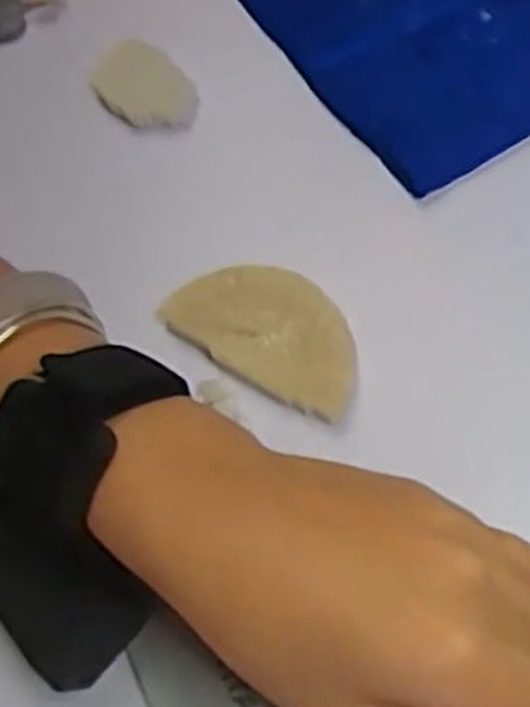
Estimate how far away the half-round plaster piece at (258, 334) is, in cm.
33.7
